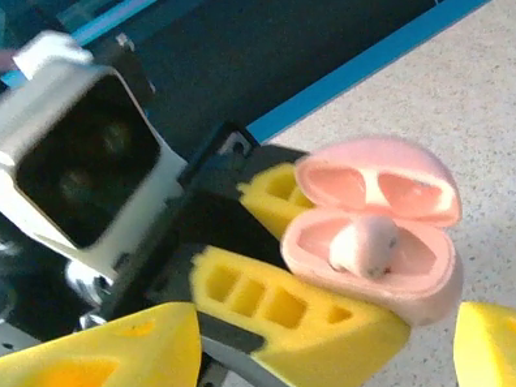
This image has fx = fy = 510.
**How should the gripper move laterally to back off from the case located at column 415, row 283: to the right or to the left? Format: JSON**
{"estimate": "left"}

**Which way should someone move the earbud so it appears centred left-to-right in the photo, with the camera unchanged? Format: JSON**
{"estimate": "left"}

